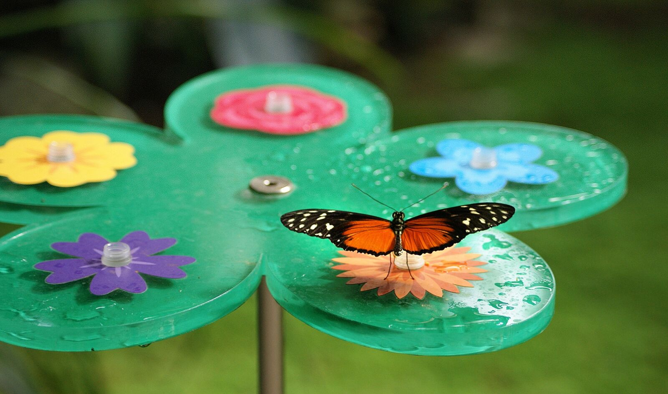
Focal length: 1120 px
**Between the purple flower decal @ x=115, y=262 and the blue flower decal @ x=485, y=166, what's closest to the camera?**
The purple flower decal.

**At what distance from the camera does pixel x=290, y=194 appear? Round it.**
41 centimeters.

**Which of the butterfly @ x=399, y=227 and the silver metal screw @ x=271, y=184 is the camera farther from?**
The silver metal screw.

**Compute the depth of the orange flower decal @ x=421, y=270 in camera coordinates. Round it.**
36 centimeters.

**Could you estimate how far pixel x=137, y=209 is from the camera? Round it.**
40 centimeters.

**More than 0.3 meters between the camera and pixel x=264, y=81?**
Yes.

